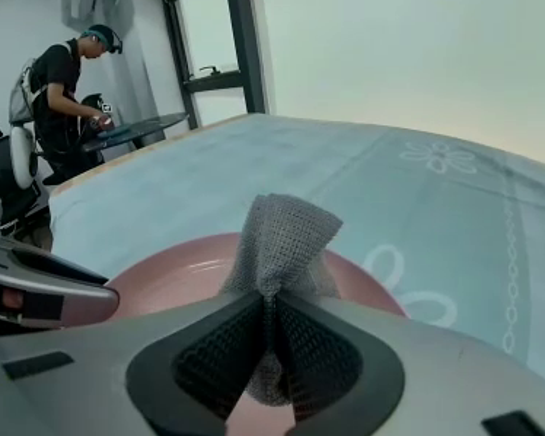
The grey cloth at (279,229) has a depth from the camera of 11.3 centimeters.
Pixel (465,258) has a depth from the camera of 18.3 centimeters.
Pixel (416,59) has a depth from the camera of 56.7 centimeters.
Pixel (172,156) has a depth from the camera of 52.3 centimeters.
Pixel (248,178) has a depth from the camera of 37.3 centimeters.
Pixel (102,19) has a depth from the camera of 129.2 centimeters.
